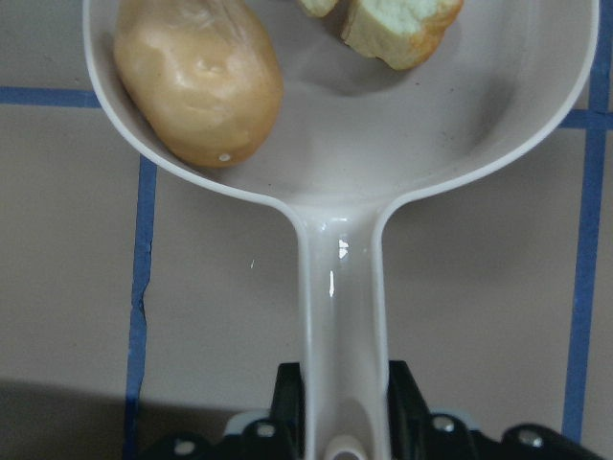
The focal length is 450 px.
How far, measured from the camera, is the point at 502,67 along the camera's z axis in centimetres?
22.6

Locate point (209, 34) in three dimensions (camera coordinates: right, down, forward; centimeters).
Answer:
(-4.0, -8.0, 18.1)

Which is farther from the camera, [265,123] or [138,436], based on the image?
[138,436]

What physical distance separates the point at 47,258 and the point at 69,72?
0.353 feet

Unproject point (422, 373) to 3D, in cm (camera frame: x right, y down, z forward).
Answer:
(6.2, 7.7, 24.0)

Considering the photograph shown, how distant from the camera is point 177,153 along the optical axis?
200 mm

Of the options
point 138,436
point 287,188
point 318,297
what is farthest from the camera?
point 138,436

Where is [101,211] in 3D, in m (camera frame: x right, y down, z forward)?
(-0.118, -0.011, 0.254)

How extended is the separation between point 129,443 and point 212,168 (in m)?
0.166

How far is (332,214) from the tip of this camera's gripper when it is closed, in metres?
0.064

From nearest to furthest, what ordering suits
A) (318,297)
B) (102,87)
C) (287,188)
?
(318,297)
(102,87)
(287,188)

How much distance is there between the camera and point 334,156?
9.19 inches

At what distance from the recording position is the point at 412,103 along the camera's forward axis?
9.17 inches

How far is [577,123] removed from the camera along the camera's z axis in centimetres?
23.3

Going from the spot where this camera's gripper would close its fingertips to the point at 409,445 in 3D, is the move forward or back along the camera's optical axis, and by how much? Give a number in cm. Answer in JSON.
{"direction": "back", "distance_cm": 4.1}

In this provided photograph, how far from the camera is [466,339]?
0.782 feet

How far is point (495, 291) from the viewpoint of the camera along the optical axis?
9.33 inches

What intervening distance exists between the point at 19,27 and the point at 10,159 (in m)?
0.077

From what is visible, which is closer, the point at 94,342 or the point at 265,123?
the point at 265,123

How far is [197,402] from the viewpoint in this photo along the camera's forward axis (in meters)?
0.250

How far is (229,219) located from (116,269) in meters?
0.071

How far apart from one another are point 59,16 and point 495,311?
29.5 cm

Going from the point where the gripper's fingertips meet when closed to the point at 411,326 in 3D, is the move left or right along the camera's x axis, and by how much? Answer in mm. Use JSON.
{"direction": "right", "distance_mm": 44}

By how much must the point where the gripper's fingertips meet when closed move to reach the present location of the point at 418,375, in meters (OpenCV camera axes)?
(0.047, 0.021, 0.080)

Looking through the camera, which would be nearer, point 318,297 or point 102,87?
point 318,297

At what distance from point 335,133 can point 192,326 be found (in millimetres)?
133

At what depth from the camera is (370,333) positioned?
15.3cm
